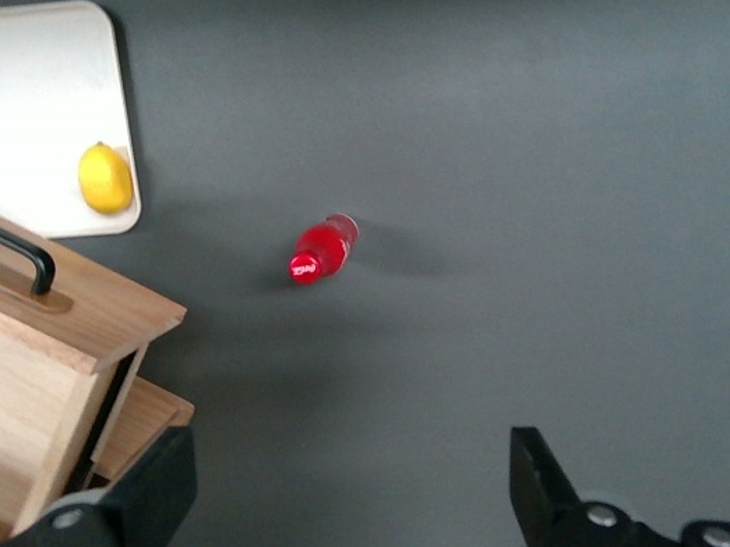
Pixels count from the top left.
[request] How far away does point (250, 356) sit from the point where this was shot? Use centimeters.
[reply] 70.1
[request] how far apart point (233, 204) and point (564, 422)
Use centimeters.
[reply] 49.9
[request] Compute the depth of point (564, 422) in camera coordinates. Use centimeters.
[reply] 68.7
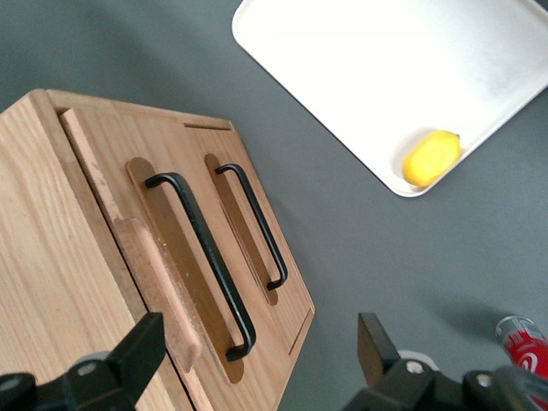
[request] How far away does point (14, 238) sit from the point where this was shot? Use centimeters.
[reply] 24.6
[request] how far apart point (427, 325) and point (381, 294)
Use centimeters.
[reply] 8.2
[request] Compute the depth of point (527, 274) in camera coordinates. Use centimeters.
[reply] 44.9
